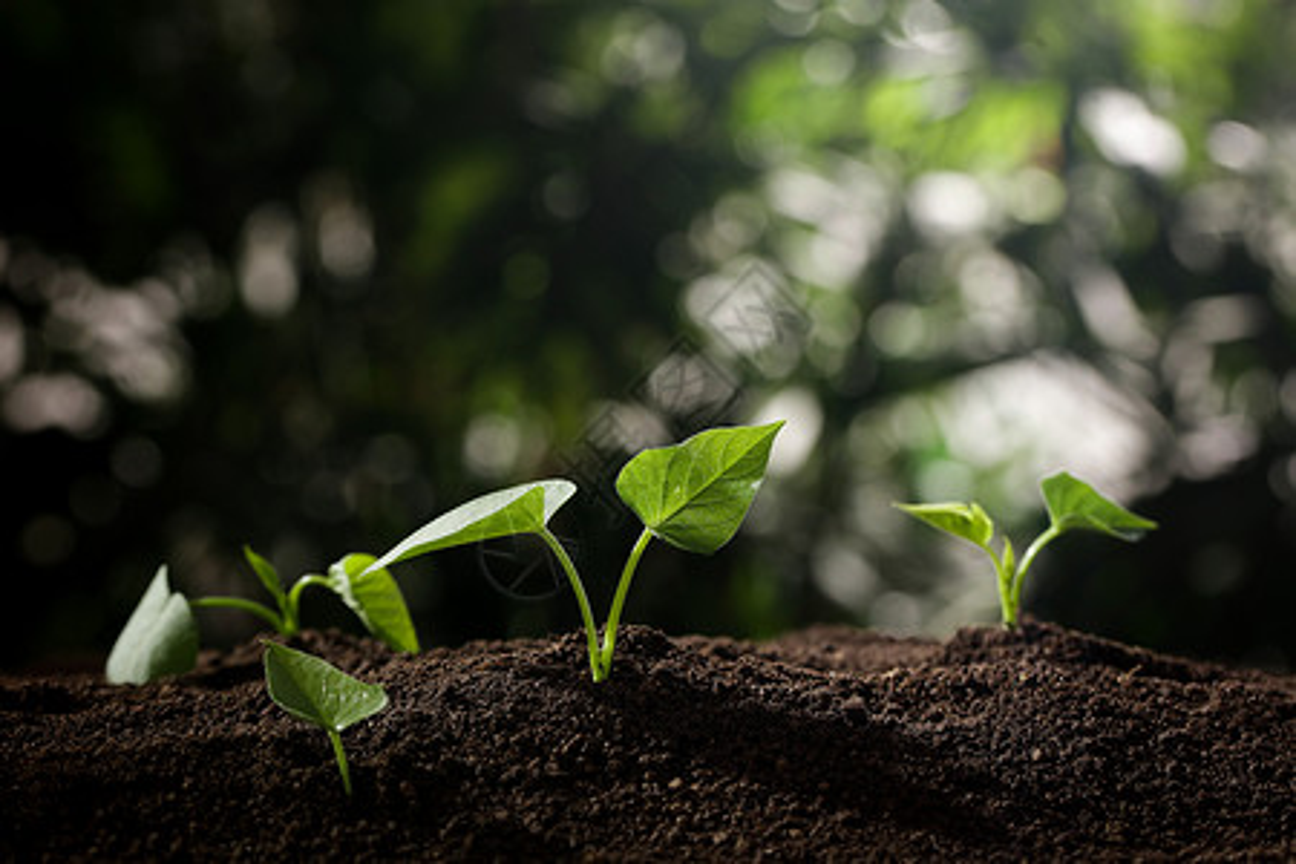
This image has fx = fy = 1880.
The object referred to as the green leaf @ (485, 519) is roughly two inches long.
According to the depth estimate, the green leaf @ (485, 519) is seventeen inches from the camera.
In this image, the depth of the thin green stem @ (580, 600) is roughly eighteen inches.
